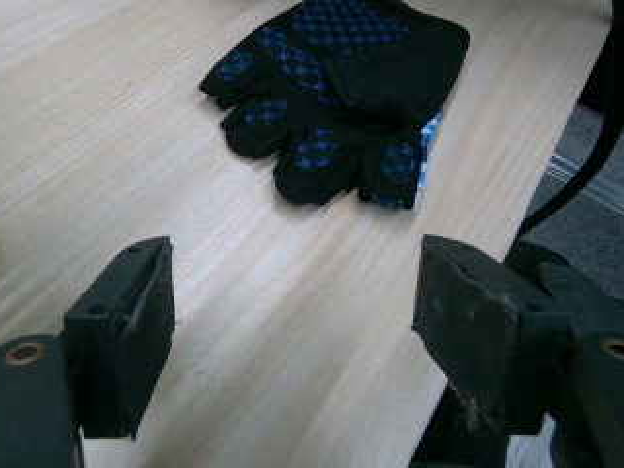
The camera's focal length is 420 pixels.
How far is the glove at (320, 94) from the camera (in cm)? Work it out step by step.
Physical span: about 8.4 cm
Endpoints: (222, 62), (431, 130)
Span in pixels = sqrt((431 - 222)^2 + (130 - 62)^2) = 220 px
Distance = focal length * physical span / span in pixels = 420 * 8.4 / 220 = 16.0 cm
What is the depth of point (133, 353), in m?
0.071
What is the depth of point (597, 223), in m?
1.025
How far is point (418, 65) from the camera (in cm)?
17.2
